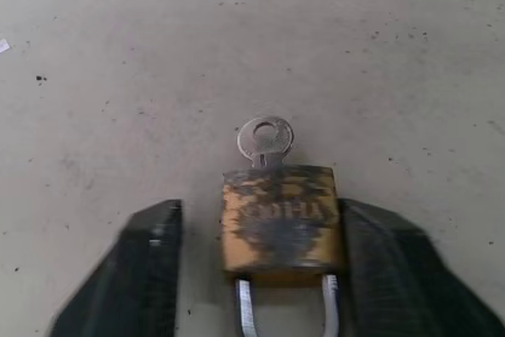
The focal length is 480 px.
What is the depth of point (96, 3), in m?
0.141
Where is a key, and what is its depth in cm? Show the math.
Pixel: (264, 142)
Opposite edges: (237, 142), (292, 142)
Apparent size = 292 - 237 = 55 px
Actual size ≈ 1.3 cm
Distance from the camera = focal length * actual size / apparent size = 480 * 1.3 / 55 = 11.3 cm
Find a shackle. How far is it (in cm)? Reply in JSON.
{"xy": [286, 329], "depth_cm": 9.1}
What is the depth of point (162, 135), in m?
0.116
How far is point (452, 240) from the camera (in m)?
0.097
